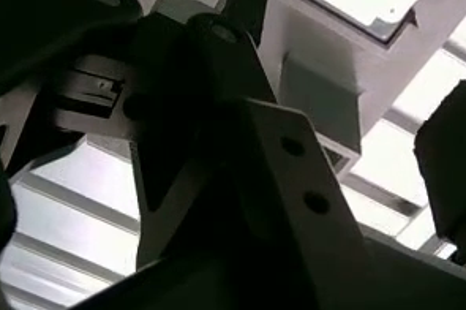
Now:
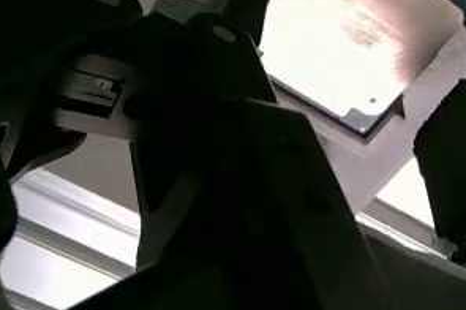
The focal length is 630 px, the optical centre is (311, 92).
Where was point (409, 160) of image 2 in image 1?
[423, 69]
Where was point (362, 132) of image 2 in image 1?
[384, 39]
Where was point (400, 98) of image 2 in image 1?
[412, 11]
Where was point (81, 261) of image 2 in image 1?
hidden
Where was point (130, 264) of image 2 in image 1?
hidden
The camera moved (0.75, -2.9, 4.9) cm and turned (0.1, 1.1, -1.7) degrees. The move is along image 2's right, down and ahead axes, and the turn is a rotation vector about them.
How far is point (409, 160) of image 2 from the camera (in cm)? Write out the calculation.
Match in image 1: (423, 69)
Lens distortion: small
Without the rotation = (423, 69) rotated by (-0.1, -1.1, 1.7) degrees = (411, 73)
Shift in y = 73 - 160 = -87 px
Pixels from centre = 73 - 92 = -19 px
Depth = (focal length * move down - pixels from centre * move ahead) / shift = (630 * (-2.9) - (-19) * 4.9) / (-87) = (-1827 - (-93.1)) / (-87) = -1733.9 / (-87) = 19.9 cm
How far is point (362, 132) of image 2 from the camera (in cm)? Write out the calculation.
Match in image 1: (384, 39)
Lens distortion: small
Without the rotation = (384, 39) rotated by (-0.1, -1.1, 1.7) degrees = (373, 42)
Shift in y = 42 - 132 = -90 px
Pixels from centre = 42 - 92 = -50 px
Depth = (focal length * move down - pixels from centre * move ahead) / shift = (630 * (-2.9) - (-50) * 4.9) / (-90) = (-1827 - (-245)) / (-90) = -1582 / (-90) = 17.6 cm
